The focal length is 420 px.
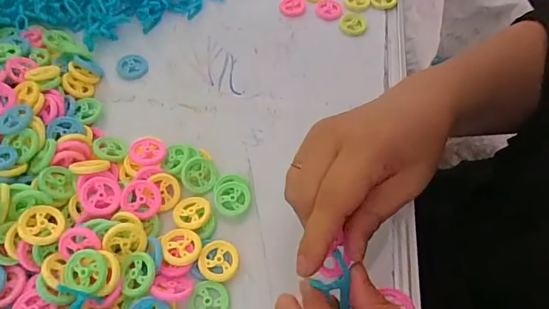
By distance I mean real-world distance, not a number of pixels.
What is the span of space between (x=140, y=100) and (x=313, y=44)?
0.191 m

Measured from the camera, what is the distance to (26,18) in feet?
1.394

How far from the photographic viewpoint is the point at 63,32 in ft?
1.415

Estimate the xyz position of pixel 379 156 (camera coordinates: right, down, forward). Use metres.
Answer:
(0.060, 0.001, 0.242)

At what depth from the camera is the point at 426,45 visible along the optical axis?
63.9cm

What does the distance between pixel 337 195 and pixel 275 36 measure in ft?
0.868

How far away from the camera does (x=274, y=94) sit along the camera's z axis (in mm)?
402

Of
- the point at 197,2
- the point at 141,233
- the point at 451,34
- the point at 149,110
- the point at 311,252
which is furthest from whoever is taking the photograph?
the point at 451,34

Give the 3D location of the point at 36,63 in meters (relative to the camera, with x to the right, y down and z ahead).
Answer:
(-0.228, -0.087, 0.388)

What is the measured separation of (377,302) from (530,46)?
0.283 m

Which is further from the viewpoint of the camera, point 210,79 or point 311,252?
point 210,79

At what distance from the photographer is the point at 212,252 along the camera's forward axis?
0.309 meters

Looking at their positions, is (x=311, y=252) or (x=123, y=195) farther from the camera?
(x=123, y=195)

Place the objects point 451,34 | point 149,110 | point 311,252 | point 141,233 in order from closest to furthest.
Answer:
point 311,252 < point 141,233 < point 149,110 < point 451,34

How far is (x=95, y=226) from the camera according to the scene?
0.292 metres

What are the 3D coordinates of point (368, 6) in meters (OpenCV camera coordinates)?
(0.107, -0.169, 0.473)

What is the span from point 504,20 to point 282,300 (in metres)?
0.712

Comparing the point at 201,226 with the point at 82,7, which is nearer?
the point at 201,226

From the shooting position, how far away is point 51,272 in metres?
0.280

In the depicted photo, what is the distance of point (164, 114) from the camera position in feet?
1.295

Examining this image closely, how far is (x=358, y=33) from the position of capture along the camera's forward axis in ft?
1.491

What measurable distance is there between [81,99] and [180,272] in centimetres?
19.3

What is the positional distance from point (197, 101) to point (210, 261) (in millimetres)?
160
